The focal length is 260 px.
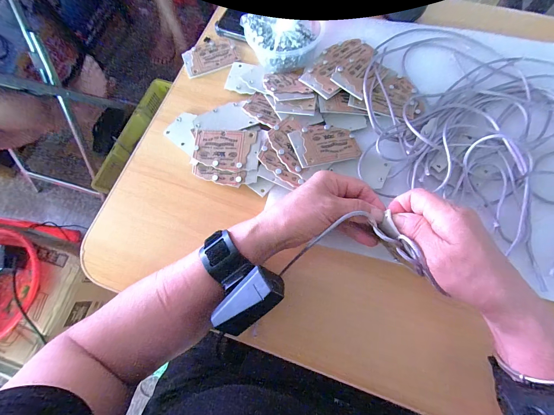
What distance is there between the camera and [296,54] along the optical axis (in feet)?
1.181

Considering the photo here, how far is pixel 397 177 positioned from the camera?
0.320m

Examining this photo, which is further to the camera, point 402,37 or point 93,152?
point 93,152

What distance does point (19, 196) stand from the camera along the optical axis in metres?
1.117

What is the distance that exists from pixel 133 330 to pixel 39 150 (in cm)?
121.0

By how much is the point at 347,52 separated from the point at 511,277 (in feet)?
1.136

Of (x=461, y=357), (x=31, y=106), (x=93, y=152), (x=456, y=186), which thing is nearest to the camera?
(x=461, y=357)

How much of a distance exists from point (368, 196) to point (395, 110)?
0.145m

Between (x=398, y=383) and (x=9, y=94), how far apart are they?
1224 millimetres

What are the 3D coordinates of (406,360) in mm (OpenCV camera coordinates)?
(141, 168, 287)

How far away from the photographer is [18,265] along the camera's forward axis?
53.2 centimetres

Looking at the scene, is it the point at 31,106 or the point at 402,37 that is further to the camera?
the point at 31,106

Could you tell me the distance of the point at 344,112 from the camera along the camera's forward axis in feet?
1.128

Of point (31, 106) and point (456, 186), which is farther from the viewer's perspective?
point (31, 106)

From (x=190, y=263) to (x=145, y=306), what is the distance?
0.179 feet

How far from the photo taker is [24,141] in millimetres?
977

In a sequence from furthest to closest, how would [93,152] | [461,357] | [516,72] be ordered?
[93,152], [516,72], [461,357]

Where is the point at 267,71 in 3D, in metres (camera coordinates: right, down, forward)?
(-0.014, -0.200, 0.387)

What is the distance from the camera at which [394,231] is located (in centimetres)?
24.7

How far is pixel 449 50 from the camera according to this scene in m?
0.380

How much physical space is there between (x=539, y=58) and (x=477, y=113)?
0.449ft

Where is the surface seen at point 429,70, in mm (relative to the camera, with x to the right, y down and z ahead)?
(218, -196, 374)

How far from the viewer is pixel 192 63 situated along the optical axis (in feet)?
1.342
